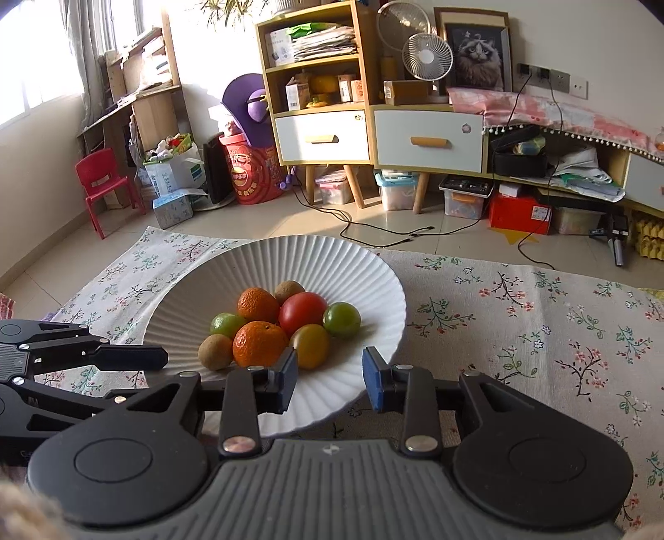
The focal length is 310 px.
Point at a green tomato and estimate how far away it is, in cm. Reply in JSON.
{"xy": [342, 319], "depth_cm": 20.8}
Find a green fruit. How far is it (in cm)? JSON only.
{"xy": [227, 323], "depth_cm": 22.3}
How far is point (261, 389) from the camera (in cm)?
8.9
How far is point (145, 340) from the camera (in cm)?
21.0
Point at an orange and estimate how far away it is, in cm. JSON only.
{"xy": [259, 344], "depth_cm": 19.7}
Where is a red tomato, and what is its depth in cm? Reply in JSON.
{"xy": [305, 308], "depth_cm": 22.4}
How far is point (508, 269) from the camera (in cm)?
27.2
